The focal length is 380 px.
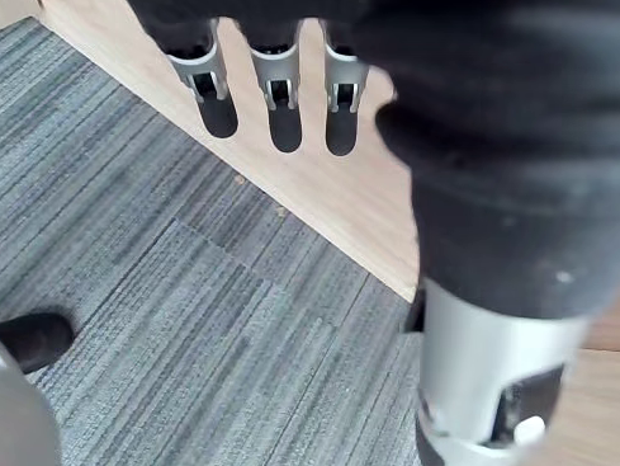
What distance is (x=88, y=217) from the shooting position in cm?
55.0

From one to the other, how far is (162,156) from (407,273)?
0.440m

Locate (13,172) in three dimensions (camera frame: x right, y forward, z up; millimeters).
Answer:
(-393, 529, 82)

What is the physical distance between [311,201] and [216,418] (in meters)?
0.344

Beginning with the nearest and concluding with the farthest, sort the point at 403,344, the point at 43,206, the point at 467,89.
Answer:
the point at 467,89
the point at 43,206
the point at 403,344

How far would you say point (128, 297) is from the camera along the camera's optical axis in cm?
54.9

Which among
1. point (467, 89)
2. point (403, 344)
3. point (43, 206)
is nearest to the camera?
point (467, 89)

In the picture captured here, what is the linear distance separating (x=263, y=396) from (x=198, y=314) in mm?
156

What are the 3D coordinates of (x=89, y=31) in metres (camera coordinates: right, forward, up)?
(-0.307, 0.544, 0.282)

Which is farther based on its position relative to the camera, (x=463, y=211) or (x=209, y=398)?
(x=209, y=398)

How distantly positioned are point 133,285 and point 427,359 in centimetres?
55.3

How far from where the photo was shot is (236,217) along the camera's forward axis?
622 millimetres

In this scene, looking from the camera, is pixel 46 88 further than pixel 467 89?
Yes

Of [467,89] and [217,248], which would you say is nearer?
[467,89]

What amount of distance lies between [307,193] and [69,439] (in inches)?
17.49

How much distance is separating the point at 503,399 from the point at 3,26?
682mm

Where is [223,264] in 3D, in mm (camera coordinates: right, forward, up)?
(-132, 601, -48)

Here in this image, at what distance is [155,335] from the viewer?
0.552m

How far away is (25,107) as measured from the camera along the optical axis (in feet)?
1.801

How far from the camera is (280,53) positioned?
13.0 cm

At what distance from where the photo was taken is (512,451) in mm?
70

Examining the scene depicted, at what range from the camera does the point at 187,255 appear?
0.585m

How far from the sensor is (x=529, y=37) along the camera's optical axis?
0.040 m
